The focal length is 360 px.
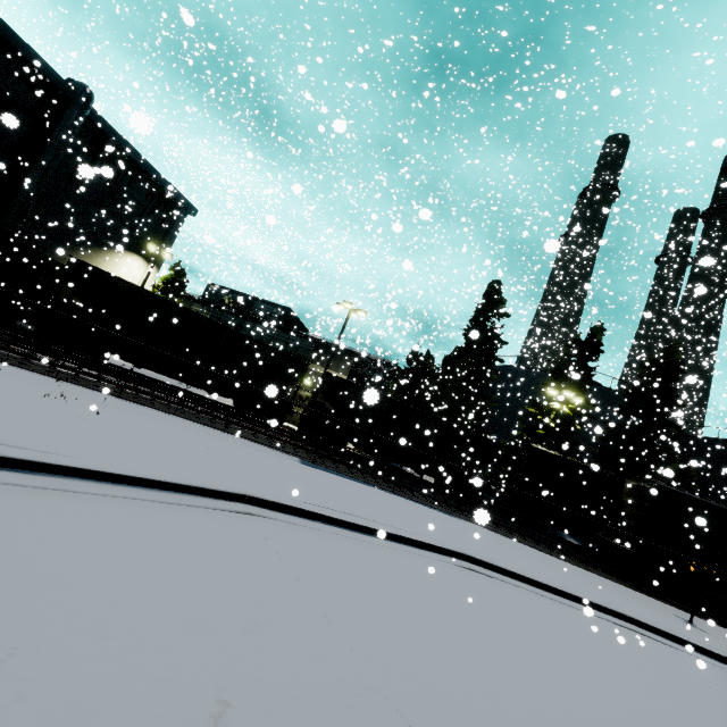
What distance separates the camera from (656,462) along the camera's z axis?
85.5 ft

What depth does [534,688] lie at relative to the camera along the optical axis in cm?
521

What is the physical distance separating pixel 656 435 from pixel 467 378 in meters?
13.8

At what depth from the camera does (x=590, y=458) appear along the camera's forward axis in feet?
104

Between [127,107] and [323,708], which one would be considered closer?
[323,708]

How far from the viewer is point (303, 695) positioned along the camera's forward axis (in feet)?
11.3

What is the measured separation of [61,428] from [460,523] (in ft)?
45.3

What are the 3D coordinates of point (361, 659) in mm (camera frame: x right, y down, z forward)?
(-20, 3504, 4305)

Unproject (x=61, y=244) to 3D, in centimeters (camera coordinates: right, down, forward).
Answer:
(-2284, -899, 2753)

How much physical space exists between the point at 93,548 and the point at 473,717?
15.8 feet

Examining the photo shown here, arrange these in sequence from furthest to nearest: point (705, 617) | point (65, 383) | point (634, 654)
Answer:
1. point (705, 617)
2. point (65, 383)
3. point (634, 654)

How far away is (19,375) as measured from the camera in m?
10.8

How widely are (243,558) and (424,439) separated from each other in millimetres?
17807

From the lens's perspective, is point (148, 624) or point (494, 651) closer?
point (148, 624)

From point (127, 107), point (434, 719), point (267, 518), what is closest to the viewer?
point (434, 719)

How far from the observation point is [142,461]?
7.14 m

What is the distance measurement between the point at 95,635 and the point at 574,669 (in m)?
7.44

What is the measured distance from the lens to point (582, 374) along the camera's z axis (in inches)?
1117

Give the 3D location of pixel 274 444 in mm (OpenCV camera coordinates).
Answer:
(-3967, 3613, 16172)

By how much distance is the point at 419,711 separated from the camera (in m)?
3.85

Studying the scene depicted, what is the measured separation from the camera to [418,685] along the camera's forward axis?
427cm

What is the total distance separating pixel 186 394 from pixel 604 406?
33.6m

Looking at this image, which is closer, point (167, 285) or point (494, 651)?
point (494, 651)
